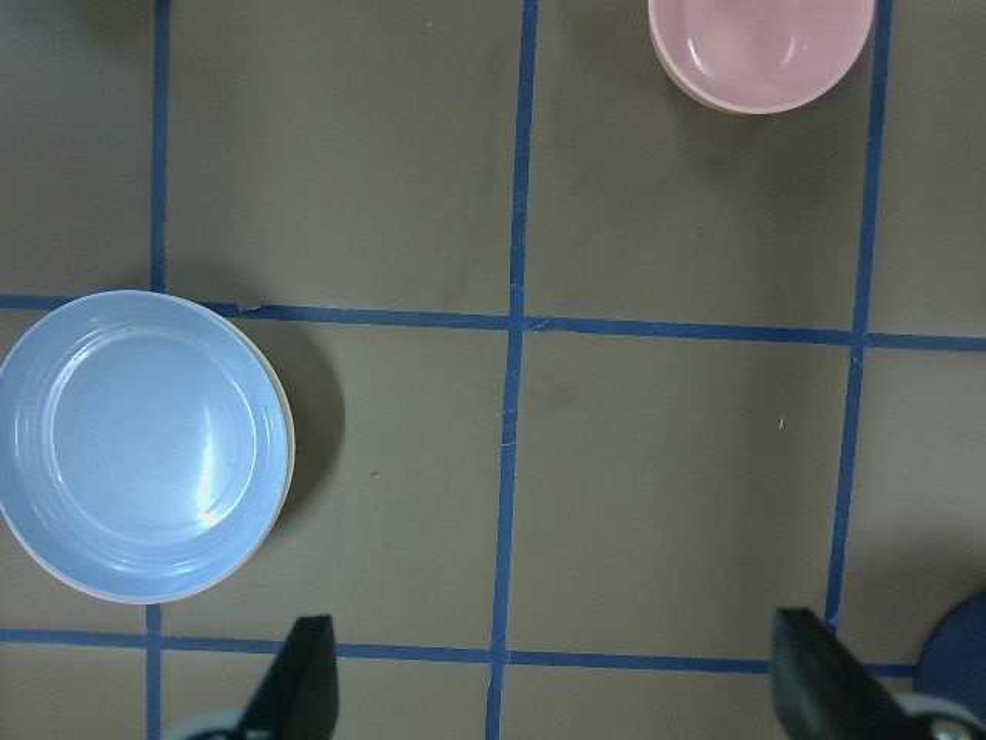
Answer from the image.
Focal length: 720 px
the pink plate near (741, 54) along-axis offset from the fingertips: 343 millimetres
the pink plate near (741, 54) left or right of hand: Right
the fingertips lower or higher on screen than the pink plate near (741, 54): Lower
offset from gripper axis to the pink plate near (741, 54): Right by 150 millimetres / up by 231 millimetres
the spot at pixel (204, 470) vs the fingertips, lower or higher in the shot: Higher
